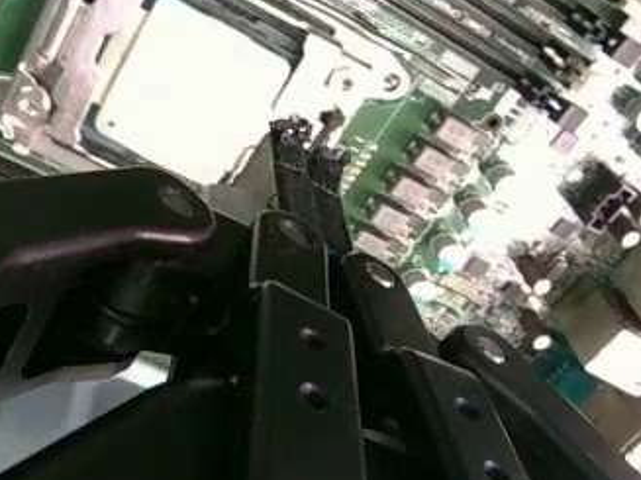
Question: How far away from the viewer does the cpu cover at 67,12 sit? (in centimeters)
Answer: 18.5 cm

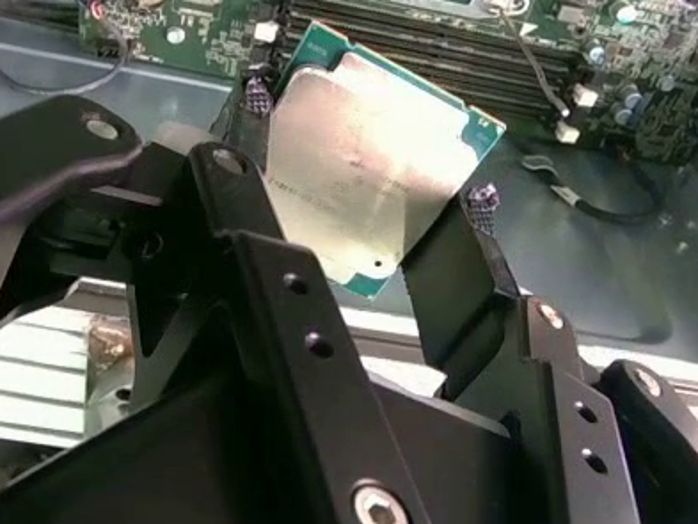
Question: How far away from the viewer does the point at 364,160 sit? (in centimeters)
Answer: 14.7 cm

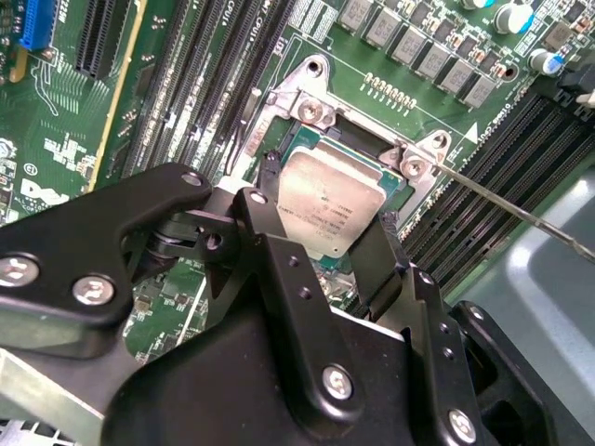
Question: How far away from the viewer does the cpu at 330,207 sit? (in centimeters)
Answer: 14.7 cm

